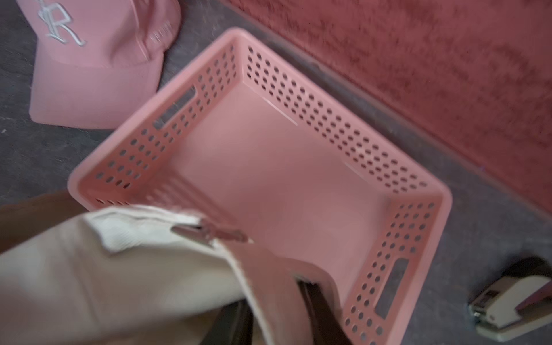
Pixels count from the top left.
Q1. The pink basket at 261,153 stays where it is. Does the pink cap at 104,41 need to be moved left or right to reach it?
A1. Right.

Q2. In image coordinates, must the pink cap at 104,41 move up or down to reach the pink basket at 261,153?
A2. Down.

